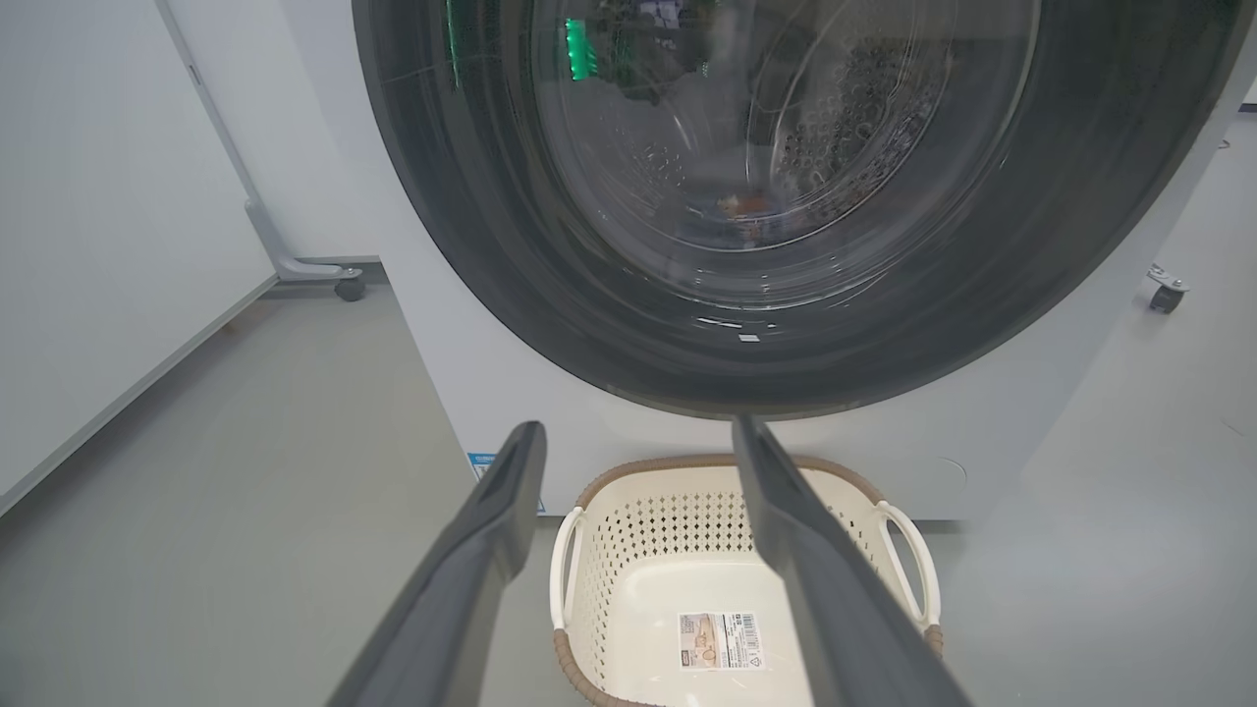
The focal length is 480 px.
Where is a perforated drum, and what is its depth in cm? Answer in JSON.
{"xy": [864, 118], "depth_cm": 30.9}
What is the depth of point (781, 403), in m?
0.379
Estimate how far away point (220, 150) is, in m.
0.806
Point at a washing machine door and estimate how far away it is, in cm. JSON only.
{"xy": [491, 245], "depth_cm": 33.1}
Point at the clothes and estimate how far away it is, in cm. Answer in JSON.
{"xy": [741, 206], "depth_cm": 35.4}
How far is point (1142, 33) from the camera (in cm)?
22.1
